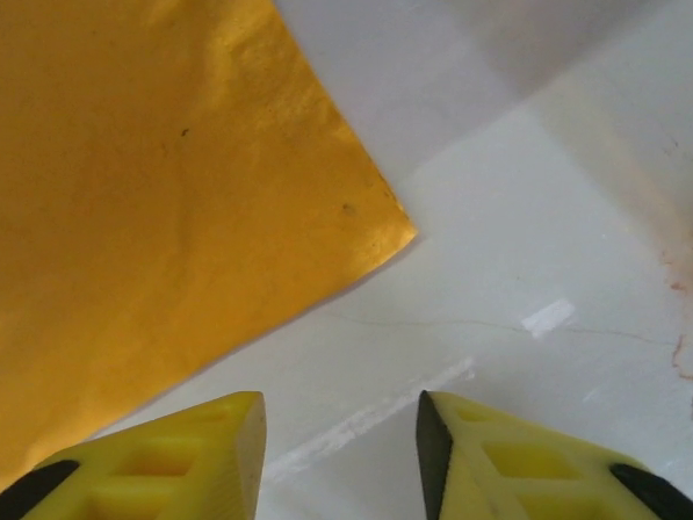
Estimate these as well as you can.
1. what's the real distance the point at <368, 320> to the point at <500, 35>
11.0 cm
2. Camera distance of the point at <576, 210>?
16.1 cm
3. distance the point at <388, 353> and the point at <576, 210>
8.5 cm
4. What's the depth of the point at <6, 453> in this frame?
19.1 cm
5. depth from camera for the point at <442, 288>
17.0 cm
6. Along the viewing direction, how far away is the point at <368, 320>?
17.4 cm
7. Let me know the depth of the point at <50, 158>.
16.7 cm
8. Estimate depth: the point at <500, 35>.
15.2 cm
